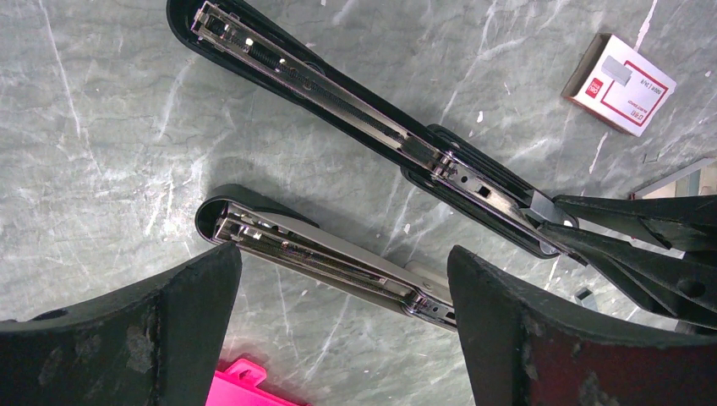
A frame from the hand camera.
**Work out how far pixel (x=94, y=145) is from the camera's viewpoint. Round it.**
about 17cm

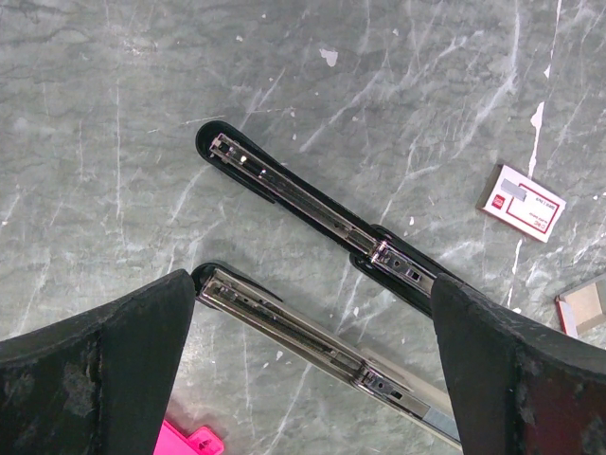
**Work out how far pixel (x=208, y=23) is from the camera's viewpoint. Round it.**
about 28cm

